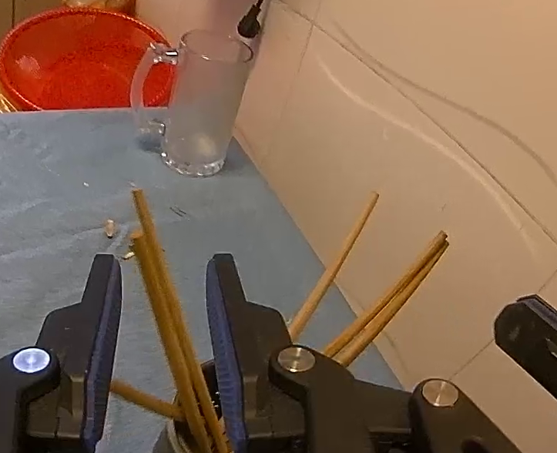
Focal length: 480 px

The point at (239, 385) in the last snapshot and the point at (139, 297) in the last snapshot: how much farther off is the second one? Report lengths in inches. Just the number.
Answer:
12.5
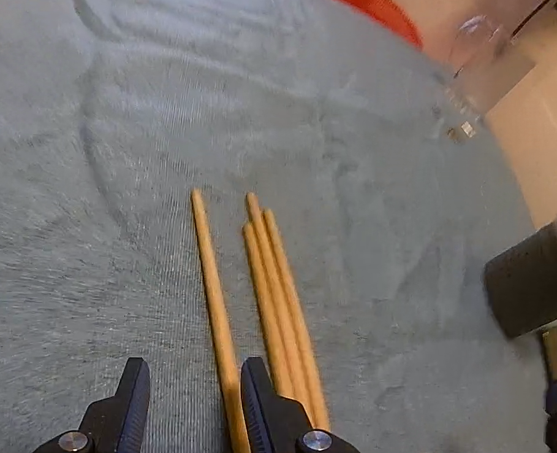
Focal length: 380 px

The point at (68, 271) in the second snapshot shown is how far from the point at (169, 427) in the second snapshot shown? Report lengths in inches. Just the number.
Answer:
2.9
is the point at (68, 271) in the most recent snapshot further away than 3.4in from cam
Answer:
yes
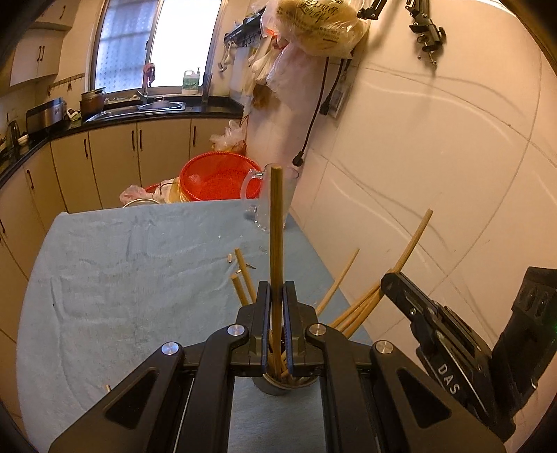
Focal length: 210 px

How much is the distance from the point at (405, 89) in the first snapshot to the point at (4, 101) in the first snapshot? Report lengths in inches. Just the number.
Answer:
24.9
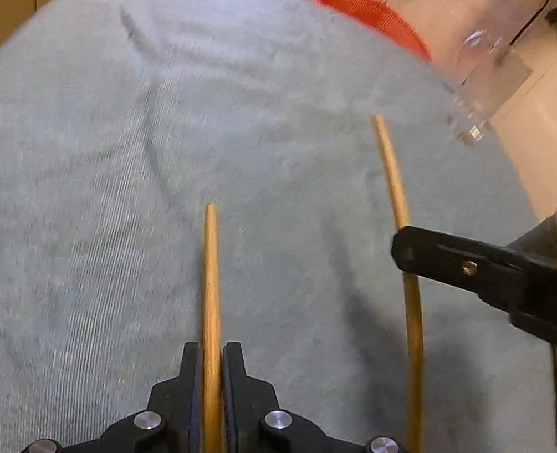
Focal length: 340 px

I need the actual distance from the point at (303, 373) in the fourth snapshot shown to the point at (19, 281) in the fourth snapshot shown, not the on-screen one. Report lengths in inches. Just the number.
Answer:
5.5
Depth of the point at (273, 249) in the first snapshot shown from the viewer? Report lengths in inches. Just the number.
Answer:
19.6
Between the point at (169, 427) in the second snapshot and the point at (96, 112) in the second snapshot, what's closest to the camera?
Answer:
point at (169, 427) in the second snapshot
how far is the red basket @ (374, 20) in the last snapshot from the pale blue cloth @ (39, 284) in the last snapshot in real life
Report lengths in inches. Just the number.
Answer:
41.9
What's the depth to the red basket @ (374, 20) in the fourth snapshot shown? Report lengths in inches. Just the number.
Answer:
34.0
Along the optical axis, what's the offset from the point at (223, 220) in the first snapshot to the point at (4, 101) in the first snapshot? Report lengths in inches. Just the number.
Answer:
6.9
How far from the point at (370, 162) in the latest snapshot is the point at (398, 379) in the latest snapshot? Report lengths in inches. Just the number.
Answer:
6.5
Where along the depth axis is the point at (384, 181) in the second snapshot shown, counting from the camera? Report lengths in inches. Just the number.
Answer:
10.9
